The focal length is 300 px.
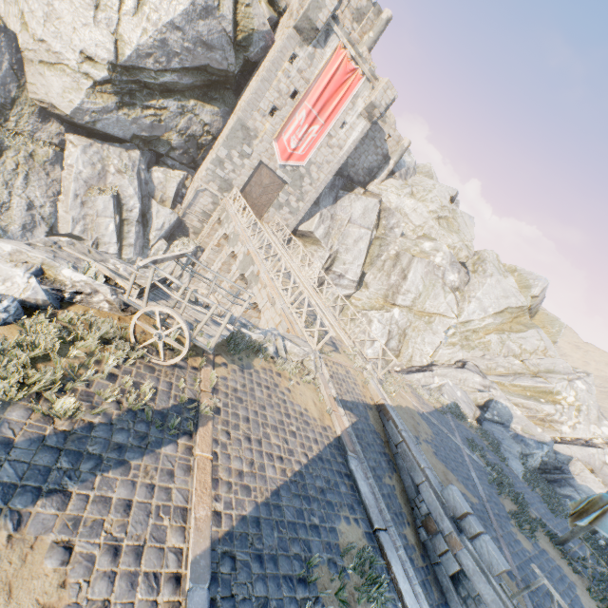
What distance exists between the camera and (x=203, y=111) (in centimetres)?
2181

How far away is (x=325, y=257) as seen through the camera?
29750mm

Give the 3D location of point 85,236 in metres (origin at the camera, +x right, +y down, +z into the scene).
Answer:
(-14.11, -4.40, 19.67)

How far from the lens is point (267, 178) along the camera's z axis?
25141 mm

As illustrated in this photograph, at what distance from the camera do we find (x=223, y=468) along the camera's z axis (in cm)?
519

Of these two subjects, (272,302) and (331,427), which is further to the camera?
(272,302)

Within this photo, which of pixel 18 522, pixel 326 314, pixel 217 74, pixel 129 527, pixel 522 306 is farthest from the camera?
pixel 522 306

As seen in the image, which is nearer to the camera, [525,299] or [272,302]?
[272,302]

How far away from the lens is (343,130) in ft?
82.1

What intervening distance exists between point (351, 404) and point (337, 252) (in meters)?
21.2

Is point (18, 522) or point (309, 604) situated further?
point (309, 604)

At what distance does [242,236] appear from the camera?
19062mm

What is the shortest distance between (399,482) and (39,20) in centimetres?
2810

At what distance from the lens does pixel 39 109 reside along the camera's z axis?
706 inches

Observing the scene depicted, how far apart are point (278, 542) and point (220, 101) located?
26464 millimetres

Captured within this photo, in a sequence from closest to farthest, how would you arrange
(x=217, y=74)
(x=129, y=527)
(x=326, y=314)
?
(x=129, y=527) → (x=326, y=314) → (x=217, y=74)

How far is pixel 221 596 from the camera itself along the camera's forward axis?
377 centimetres

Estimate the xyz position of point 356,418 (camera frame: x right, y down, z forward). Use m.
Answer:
(1.84, 4.00, 10.61)

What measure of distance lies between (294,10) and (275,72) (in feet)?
11.8

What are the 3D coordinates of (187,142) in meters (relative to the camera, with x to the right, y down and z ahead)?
(-8.66, -11.98, 22.61)

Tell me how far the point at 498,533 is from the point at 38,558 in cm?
1222

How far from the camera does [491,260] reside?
30891 millimetres

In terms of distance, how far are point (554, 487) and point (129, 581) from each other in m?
24.2
